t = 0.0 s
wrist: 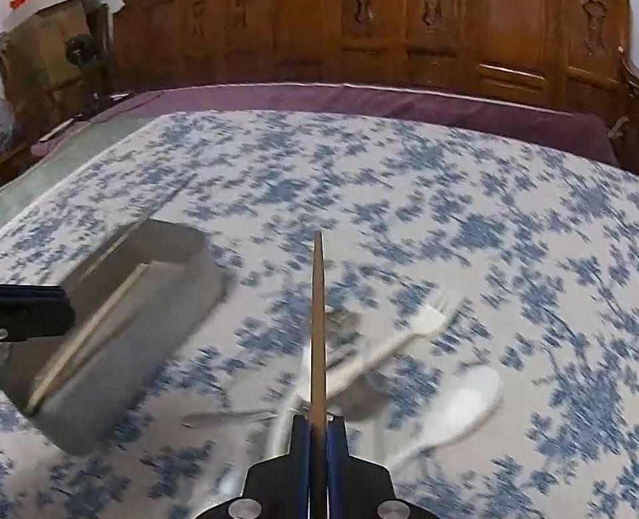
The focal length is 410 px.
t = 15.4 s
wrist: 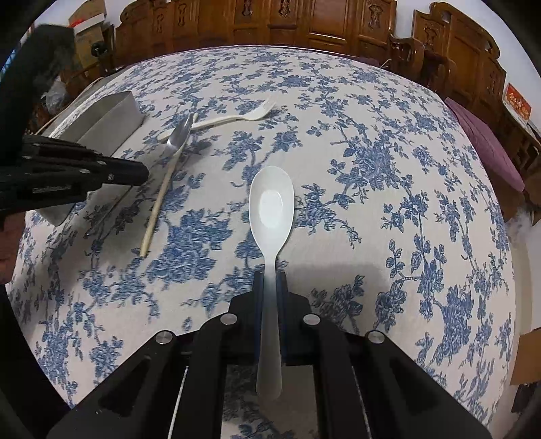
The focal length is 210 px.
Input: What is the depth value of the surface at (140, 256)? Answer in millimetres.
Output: about 142 millimeters
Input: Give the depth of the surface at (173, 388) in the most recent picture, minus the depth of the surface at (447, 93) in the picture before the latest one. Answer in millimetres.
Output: -1070 millimeters
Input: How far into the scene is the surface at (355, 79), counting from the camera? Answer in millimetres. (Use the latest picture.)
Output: about 307 millimeters
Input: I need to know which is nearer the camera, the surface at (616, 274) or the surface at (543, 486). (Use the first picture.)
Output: the surface at (543, 486)
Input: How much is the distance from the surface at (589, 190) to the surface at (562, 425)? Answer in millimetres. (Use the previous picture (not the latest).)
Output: about 362 millimeters
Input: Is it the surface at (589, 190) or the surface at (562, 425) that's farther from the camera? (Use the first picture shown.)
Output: the surface at (589, 190)
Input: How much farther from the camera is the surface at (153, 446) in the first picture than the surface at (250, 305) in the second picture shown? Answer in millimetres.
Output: 157 millimeters
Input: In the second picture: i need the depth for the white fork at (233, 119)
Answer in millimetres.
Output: about 223 millimeters
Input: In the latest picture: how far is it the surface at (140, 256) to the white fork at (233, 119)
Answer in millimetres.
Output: about 182 millimeters
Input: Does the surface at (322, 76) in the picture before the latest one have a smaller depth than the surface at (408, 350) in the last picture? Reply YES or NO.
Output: NO
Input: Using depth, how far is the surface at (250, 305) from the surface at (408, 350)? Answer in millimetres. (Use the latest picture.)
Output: about 120 millimeters
